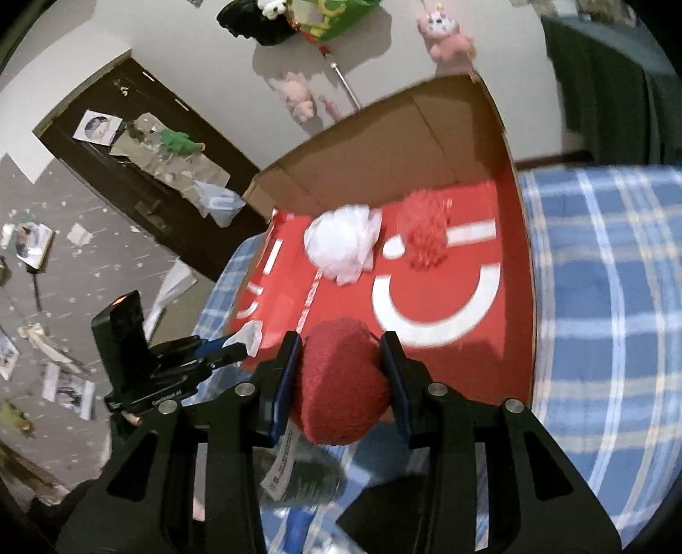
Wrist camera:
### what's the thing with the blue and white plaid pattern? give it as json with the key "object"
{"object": "plaid cloth"}

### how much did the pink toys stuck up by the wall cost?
i can't tell their price from a photo.

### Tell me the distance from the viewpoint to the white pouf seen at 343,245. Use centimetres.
Depth: 28.3 cm.

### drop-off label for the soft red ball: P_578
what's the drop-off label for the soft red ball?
P_578

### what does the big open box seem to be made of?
brown cardboard

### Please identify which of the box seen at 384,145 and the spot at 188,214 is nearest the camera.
The box seen at 384,145, I think.

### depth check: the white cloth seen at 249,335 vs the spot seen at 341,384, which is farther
The white cloth, by depth.

